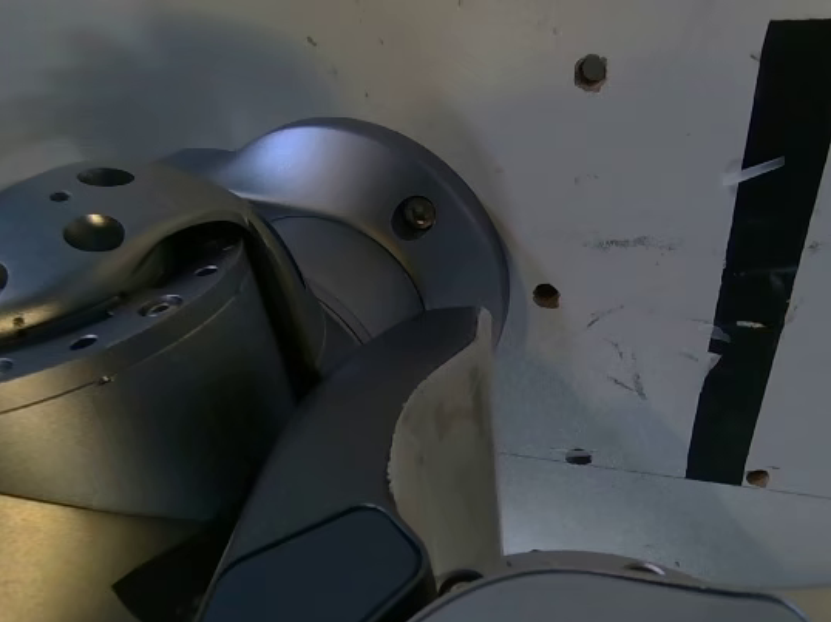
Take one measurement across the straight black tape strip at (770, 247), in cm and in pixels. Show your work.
True size ≈ 2.0 cm
Endpoints: (730, 237), (800, 256)
Size in pixels = √((800 - 730)² + (256 - 237)²) = 73 px
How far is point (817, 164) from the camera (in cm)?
15.6
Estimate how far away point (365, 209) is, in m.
0.176
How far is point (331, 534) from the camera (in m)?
0.071
